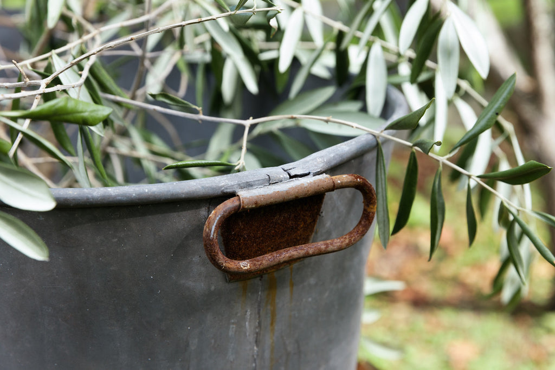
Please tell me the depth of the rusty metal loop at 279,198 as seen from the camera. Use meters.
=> 0.420
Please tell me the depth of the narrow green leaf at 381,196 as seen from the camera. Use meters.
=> 0.503
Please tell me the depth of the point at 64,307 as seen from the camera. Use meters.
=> 0.430
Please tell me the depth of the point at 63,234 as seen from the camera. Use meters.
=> 0.413
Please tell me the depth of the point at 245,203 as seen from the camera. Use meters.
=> 0.409
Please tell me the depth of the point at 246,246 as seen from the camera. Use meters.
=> 0.439
